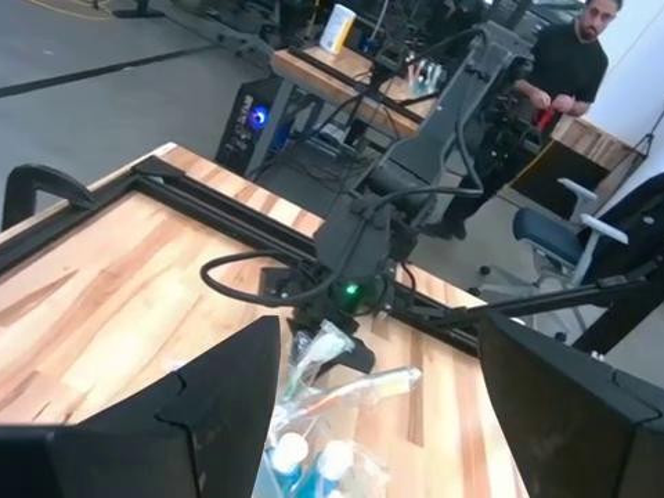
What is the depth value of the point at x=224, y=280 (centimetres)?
59.8 centimetres
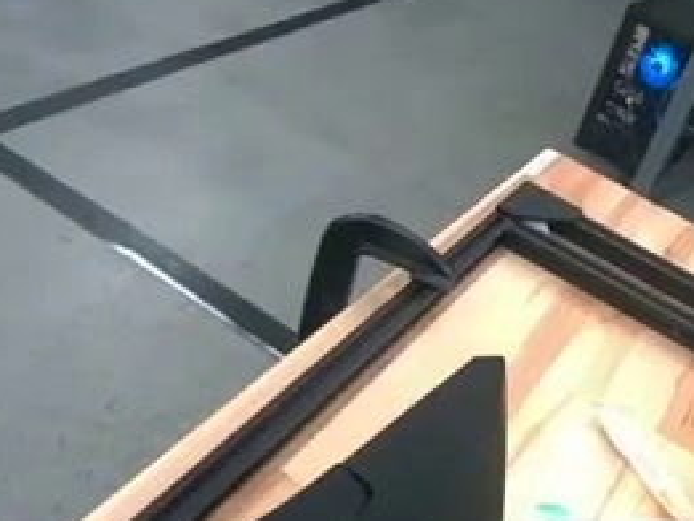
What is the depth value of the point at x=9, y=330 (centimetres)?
168.5 centimetres
